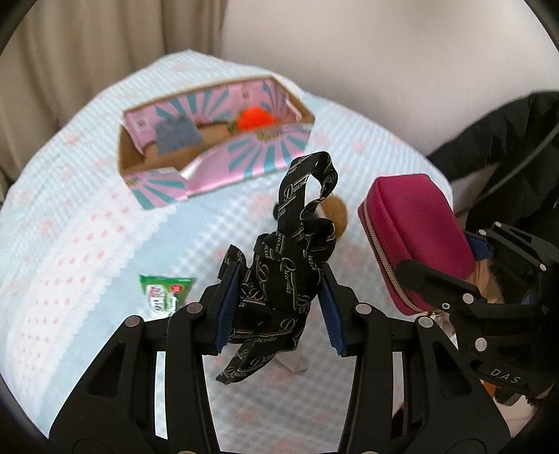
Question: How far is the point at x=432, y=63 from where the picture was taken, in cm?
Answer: about 39 cm

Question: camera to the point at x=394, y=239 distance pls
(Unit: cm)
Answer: about 12 cm

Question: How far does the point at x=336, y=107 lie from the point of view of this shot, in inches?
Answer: about 21 in

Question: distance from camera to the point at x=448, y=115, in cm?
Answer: about 47 cm

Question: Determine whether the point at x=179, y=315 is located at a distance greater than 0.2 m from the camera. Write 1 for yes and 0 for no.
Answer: 0

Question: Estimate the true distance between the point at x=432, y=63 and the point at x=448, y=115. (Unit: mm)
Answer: about 174 mm

